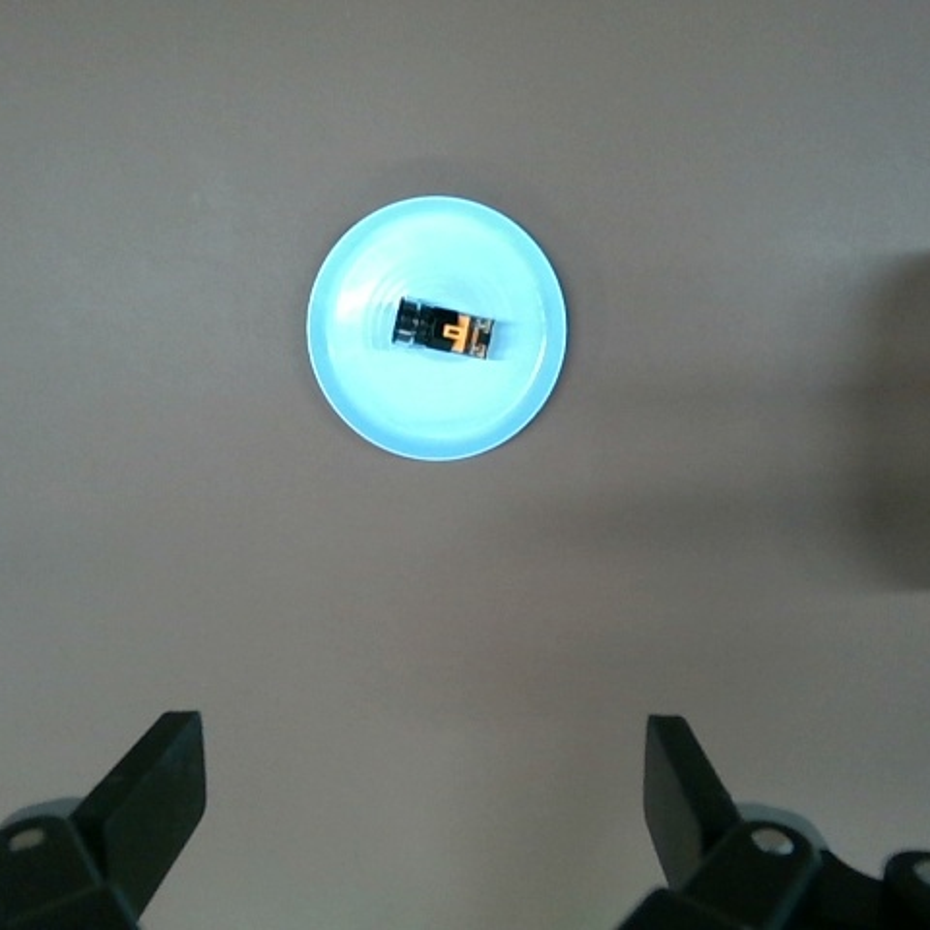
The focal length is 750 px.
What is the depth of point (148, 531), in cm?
59.0
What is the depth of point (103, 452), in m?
0.58
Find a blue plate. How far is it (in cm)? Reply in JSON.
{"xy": [429, 405], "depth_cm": 56.1}
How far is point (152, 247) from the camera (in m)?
0.55
